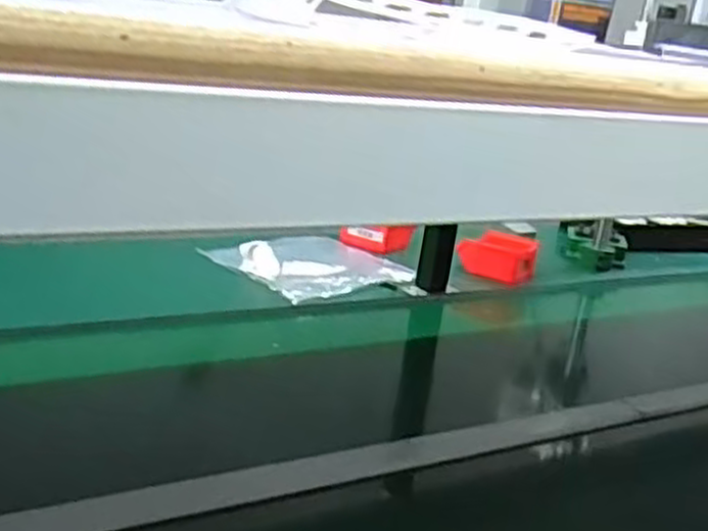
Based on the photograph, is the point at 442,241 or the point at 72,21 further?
the point at 442,241

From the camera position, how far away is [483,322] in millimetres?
1655

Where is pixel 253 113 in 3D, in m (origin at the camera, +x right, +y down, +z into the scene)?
(-0.158, -0.240, 1.274)

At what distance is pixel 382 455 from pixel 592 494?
1.441 ft

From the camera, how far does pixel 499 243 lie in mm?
1578

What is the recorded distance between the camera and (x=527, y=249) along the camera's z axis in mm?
1609

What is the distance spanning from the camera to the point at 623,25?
1661 mm

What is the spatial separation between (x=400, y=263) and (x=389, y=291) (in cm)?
20.3

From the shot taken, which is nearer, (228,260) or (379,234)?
(228,260)

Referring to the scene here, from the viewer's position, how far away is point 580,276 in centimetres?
174.7

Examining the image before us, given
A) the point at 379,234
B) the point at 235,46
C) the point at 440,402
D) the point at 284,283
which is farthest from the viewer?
the point at 440,402

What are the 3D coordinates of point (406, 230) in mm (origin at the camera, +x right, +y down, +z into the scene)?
(104, -71, 1633)

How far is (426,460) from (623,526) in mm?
403

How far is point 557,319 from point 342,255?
1.700ft

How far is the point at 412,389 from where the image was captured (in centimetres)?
152.5

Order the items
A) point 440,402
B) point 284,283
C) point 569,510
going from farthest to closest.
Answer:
point 440,402, point 284,283, point 569,510

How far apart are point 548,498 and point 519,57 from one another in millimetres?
928

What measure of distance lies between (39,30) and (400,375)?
134.8 cm

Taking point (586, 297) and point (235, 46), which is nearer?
point (235, 46)

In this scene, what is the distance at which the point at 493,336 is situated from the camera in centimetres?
191.3

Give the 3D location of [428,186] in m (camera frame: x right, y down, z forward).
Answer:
(0.156, -0.166, 1.710)

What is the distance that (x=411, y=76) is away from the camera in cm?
25.2

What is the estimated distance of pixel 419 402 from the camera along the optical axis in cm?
153.7
